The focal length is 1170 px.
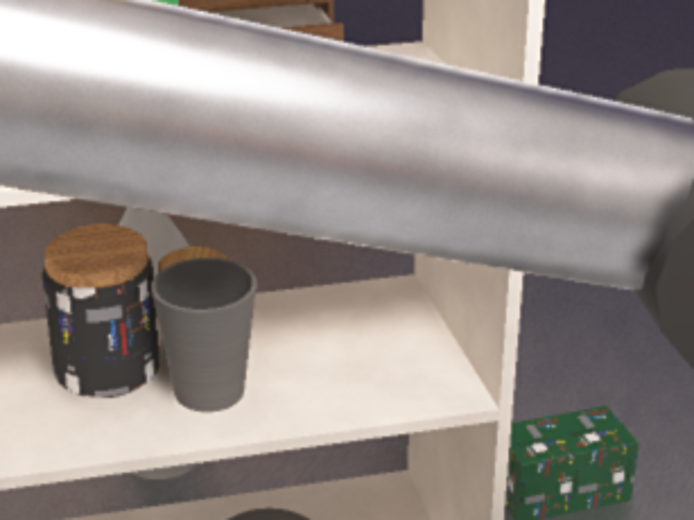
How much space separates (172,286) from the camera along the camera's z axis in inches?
35.69

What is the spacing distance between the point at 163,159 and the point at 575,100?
0.550ft

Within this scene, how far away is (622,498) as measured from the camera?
1182 mm

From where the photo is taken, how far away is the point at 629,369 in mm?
1379

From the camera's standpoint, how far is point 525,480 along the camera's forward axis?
3.709 feet

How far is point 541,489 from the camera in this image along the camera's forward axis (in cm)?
114.3

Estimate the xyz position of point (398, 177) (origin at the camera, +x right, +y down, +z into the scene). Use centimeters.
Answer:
(1.8, -2.9, 41.4)

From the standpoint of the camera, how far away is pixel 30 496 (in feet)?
3.828

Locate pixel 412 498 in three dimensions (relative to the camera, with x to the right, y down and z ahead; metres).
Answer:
(0.061, 0.228, 1.166)

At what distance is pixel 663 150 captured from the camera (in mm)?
457

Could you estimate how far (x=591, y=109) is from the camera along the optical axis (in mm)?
455

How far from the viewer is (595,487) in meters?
1.163

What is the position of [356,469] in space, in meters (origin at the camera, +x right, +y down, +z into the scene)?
(0.007, 0.210, 1.217)
